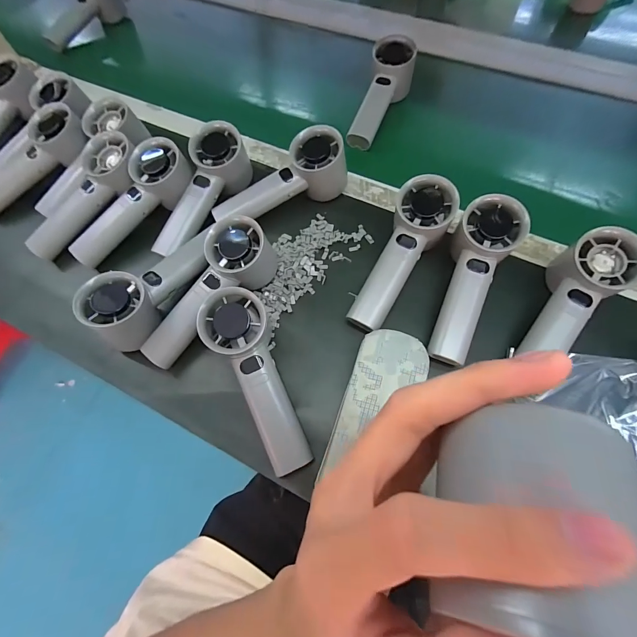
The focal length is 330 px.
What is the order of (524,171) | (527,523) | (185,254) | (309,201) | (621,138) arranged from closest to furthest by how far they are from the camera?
(527,523) → (185,254) → (309,201) → (621,138) → (524,171)

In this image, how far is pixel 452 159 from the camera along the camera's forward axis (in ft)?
3.502

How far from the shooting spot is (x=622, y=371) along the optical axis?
295mm

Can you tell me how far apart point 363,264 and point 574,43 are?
2.208 feet

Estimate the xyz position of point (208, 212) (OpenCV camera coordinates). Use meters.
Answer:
(-0.122, -0.117, 0.363)

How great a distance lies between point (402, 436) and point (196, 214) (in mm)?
332

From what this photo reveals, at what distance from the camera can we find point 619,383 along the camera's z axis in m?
0.293

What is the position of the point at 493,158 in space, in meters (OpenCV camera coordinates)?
(0.527, -0.483, 0.991)

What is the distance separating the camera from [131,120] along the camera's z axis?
382 millimetres

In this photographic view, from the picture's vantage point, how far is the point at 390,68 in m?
0.433

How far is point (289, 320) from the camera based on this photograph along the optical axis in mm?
336

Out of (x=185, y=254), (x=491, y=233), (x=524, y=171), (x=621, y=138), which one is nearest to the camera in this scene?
(x=491, y=233)

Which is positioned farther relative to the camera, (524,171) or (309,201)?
(524,171)

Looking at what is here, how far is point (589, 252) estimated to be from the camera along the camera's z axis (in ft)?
0.959

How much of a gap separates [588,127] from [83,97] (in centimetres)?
101.8

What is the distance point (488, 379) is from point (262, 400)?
0.204 meters

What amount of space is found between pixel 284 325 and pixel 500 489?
0.834 feet

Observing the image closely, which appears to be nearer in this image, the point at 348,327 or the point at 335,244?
the point at 348,327

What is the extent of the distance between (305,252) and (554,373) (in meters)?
0.288

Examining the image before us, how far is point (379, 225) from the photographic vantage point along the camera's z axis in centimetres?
37.1

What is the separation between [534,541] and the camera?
0.230 feet

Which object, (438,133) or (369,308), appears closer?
(369,308)

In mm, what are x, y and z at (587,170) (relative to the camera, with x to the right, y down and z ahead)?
(676, -373, 829)
